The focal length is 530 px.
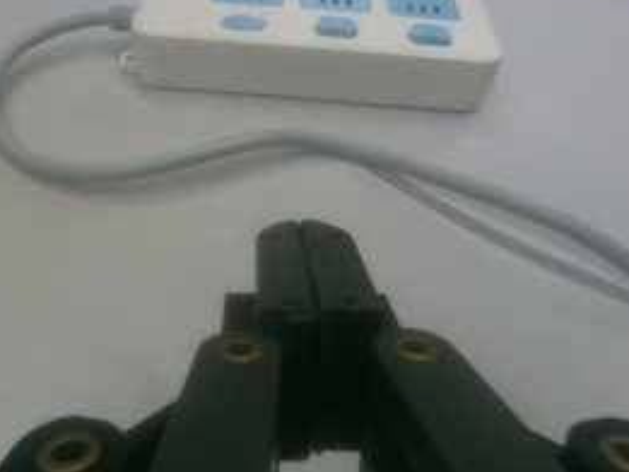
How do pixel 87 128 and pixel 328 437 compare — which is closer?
pixel 328 437

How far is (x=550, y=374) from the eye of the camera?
0.17 m

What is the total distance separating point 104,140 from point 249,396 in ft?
0.60

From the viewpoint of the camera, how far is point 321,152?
0.745ft

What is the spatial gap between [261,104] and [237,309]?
0.555 ft

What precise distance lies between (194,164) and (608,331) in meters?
0.16

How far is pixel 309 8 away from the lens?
24.5 centimetres

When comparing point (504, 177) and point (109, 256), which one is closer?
point (109, 256)

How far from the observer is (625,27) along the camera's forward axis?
32.7cm

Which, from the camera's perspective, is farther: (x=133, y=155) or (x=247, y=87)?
(x=247, y=87)

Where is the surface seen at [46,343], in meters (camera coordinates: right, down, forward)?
(-0.084, 0.034, 0.156)

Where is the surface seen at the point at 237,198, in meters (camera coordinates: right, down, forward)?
(-0.031, -0.015, 0.204)

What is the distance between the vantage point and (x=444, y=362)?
0.238 ft

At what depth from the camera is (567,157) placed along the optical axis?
0.24 metres

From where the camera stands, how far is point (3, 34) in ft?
0.84

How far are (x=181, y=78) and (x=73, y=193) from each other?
0.252 feet

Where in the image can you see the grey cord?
(104, 169)

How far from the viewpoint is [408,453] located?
2.46 inches
